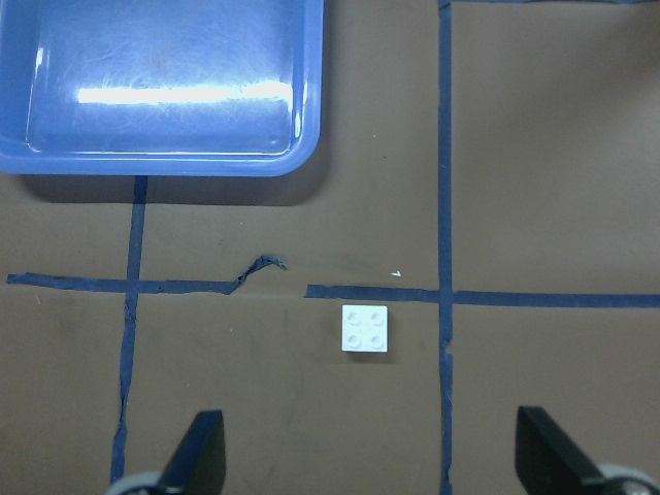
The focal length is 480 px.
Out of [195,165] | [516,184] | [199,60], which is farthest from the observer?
[199,60]

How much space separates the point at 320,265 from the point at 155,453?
0.598ft

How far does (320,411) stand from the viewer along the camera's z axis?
1.136 ft

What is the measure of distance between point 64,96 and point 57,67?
27 mm

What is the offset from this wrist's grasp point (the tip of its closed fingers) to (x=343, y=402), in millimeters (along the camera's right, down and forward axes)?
(-5, 55, 187)

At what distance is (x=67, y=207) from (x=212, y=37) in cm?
18.1

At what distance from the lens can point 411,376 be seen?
0.347 meters

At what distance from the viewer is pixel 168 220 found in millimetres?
372

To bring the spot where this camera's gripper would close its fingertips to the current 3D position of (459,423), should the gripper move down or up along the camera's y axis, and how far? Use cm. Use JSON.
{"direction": "down", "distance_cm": 6.8}

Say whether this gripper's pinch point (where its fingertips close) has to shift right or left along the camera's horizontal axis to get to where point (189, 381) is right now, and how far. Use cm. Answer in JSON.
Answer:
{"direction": "left", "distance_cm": 12.0}

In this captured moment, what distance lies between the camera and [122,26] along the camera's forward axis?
0.397 metres

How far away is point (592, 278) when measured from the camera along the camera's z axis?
0.352 m

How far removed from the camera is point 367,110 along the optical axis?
377 millimetres

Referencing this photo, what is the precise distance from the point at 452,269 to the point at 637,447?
0.583 feet

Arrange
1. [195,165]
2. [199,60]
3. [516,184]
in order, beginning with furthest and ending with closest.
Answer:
1. [199,60]
2. [516,184]
3. [195,165]

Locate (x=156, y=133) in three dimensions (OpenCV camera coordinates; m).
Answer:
(-0.144, -0.089, 0.381)

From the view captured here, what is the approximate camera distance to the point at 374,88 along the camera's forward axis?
14.96 inches

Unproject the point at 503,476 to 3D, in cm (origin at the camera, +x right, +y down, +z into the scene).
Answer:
(11.8, 16.4, 33.4)

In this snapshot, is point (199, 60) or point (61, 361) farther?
point (199, 60)

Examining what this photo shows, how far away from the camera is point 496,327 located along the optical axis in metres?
0.350

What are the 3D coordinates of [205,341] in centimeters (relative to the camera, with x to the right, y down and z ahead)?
(-9.8, 7.3, 35.7)

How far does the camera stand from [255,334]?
35.6cm

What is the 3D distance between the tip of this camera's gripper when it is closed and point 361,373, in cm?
19.3

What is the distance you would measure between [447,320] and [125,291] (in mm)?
245

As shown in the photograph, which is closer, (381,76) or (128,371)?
(128,371)

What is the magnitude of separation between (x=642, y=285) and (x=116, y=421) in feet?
1.317

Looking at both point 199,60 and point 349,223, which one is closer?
point 349,223
